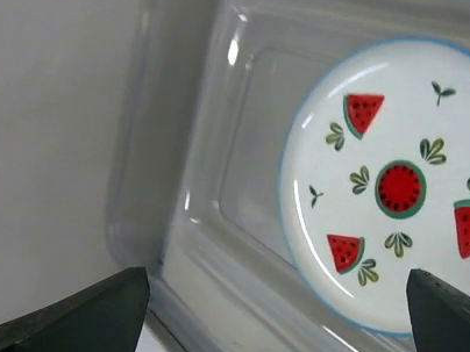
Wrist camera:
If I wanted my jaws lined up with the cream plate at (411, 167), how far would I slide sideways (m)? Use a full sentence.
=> The left/right displacement of the cream plate at (411, 167) relative to the tool tip is 0.086 m right.
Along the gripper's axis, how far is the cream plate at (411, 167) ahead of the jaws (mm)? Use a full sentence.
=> Measured along the approach axis, the fingertips are short of the cream plate at (411, 167) by 150 mm.
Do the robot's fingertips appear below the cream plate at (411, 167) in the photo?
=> Yes.
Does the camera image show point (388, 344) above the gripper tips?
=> No.
